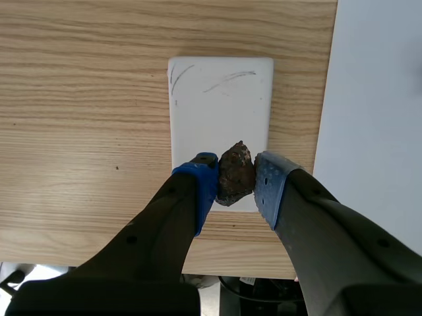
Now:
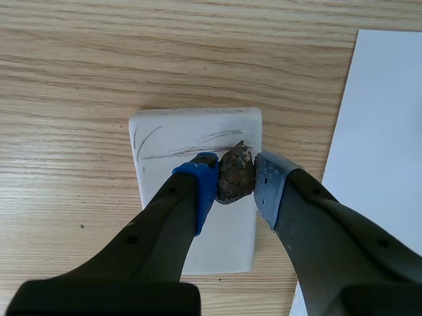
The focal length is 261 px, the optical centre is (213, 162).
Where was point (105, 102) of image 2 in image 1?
[141, 55]
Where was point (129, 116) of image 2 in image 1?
[159, 67]
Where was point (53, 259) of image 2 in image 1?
[91, 200]
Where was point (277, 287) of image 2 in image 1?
hidden
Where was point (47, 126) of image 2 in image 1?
[96, 77]
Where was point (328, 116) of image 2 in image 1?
[321, 62]
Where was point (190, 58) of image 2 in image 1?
[206, 17]
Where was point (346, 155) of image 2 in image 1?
[340, 98]
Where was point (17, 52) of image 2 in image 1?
[80, 18]
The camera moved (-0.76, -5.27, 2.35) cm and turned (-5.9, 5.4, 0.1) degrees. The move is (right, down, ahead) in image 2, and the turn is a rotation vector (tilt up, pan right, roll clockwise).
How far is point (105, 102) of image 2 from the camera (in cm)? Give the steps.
In image 1: (141, 55)
Lens distortion: small
Corrected for the turn = (141, 55) rotated by (5.9, -5.4, -0.1) degrees = (109, 18)
Shift in y = 18 − 102 = -84 px
Pixels from centre = 18 − 162 = -144 px
Depth = (focal length × move down − pixels from centre × move ahead) / shift = (261 × (-5.27) − (-144) × 2.35) / (-84) = (-1375.47 − (-338.4)) / (-84) = -1037.07 / (-84) = 12.3 cm
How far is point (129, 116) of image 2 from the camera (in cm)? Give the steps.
In image 1: (159, 67)
Lens distortion: small
Corrected for the turn = (159, 67) rotated by (5.9, -5.4, -0.1) degrees = (129, 32)
Shift in y = 32 − 116 = -84 px
Pixels from centre = 32 − 162 = -130 px
Depth = (focal length × move down − pixels from centre × move ahead) / shift = (261 × (-5.27) − (-130) × 2.35) / (-84) = (-1375.47 − (-305.5)) / (-84) = -1069.97 / (-84) = 12.7 cm
